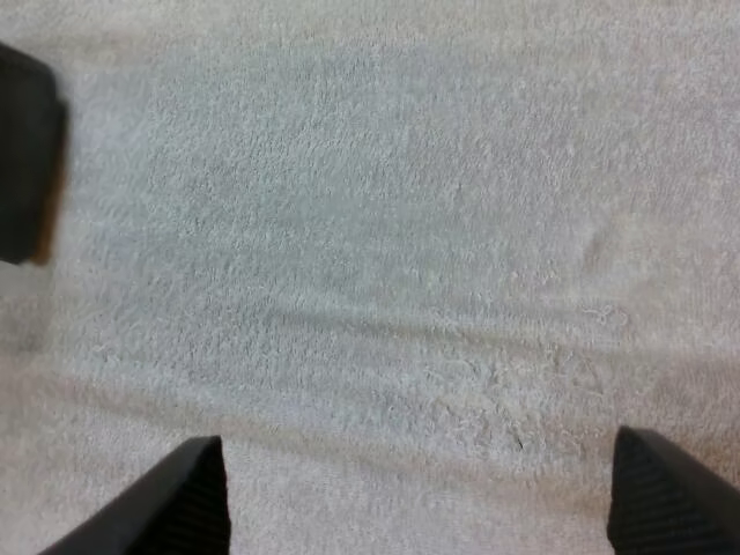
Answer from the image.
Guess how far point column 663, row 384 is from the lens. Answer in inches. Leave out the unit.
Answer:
12.8
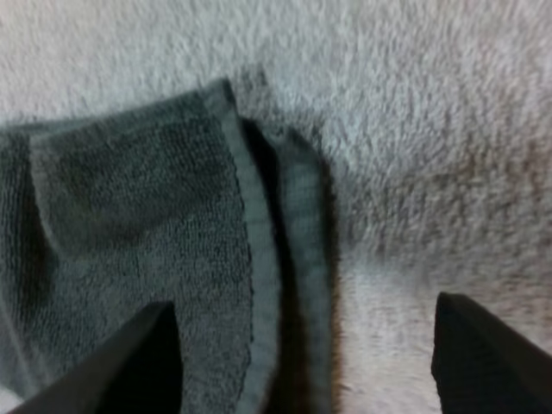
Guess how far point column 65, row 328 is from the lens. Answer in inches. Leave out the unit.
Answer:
9.0
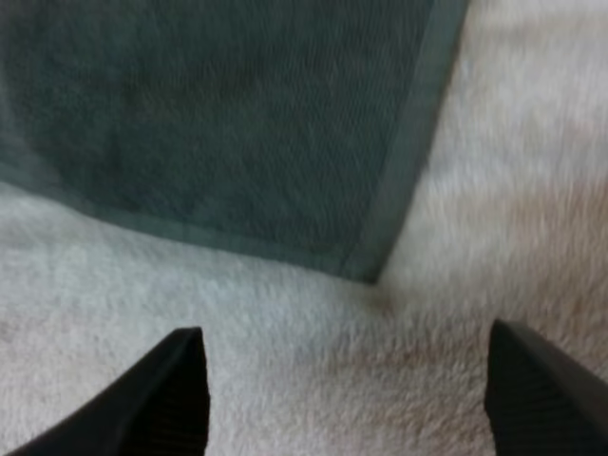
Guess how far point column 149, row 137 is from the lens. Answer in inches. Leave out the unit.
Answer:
9.5
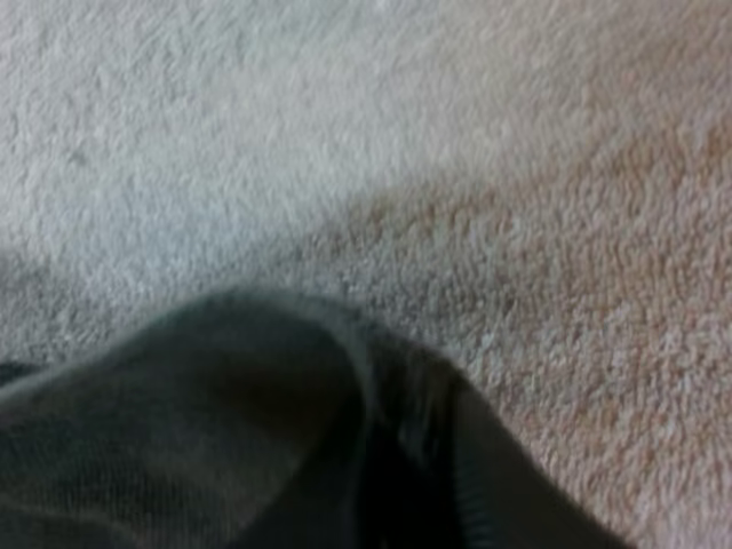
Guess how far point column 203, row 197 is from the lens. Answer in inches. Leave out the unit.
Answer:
7.3
